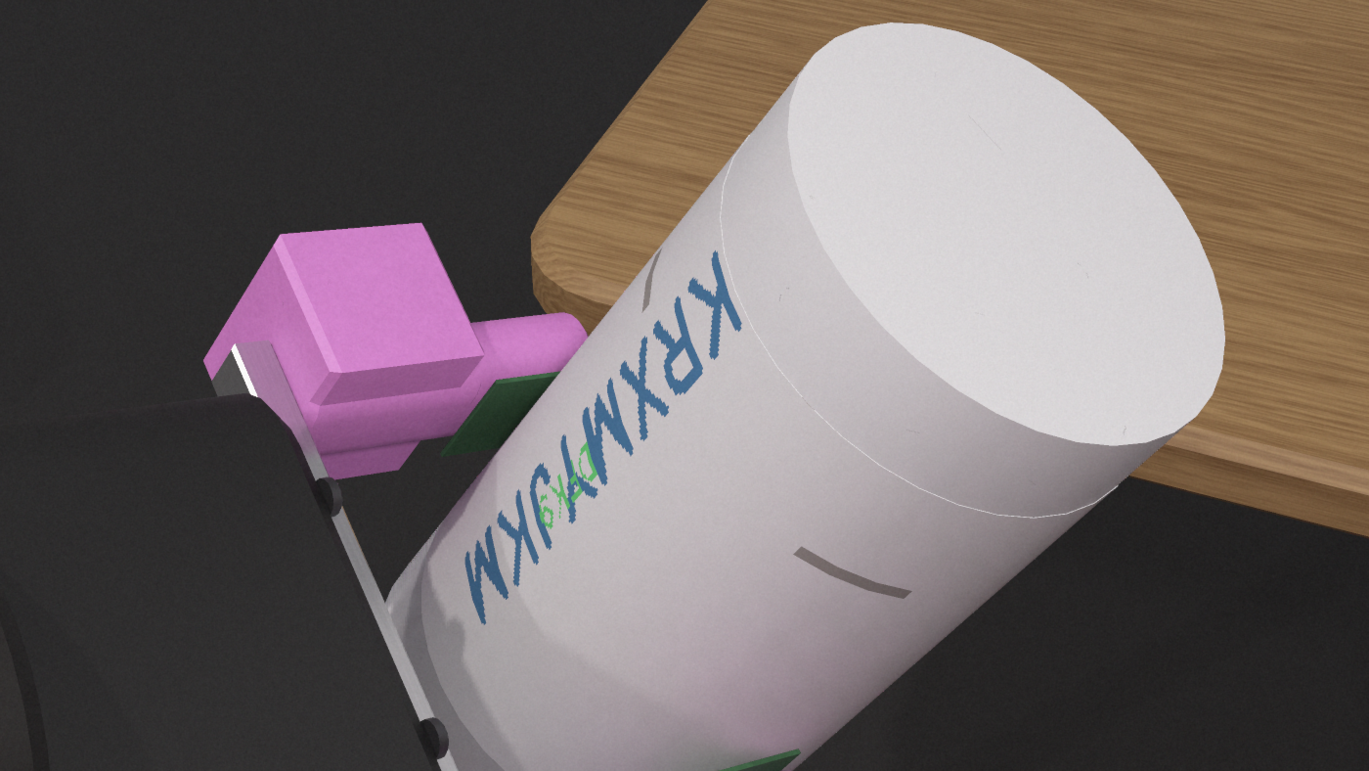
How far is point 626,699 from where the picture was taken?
304 millimetres

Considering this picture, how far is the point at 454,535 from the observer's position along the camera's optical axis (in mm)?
327

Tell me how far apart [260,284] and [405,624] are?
0.052 meters

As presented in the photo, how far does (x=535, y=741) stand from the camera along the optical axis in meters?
0.316

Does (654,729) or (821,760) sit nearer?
(654,729)

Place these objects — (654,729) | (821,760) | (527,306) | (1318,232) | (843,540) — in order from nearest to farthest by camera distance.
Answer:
1. (843,540)
2. (654,729)
3. (1318,232)
4. (821,760)
5. (527,306)

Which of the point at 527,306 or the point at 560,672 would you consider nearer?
the point at 560,672

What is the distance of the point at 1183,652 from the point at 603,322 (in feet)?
3.795

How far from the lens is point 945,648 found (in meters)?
1.410

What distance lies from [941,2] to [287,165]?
2.696ft

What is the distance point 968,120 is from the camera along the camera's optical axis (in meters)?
0.284

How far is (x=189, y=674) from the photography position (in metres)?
0.273

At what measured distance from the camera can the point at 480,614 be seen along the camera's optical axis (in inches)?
12.44

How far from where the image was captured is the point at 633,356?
28.8 centimetres

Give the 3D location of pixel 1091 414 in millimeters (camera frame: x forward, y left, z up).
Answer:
(264, -44, -3)

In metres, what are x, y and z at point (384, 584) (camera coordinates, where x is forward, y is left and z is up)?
(1.447, 0.179, -0.119)

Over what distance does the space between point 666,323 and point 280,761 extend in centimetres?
6.6

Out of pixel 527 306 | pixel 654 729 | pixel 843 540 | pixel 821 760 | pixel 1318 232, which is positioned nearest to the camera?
pixel 843 540

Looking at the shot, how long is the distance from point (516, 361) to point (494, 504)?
0.024m

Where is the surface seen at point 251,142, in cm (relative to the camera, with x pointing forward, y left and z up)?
(181.4, 32.4, 18.2)

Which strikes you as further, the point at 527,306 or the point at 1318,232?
the point at 527,306

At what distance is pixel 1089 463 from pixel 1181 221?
0.043 meters

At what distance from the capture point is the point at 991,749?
53.11 inches
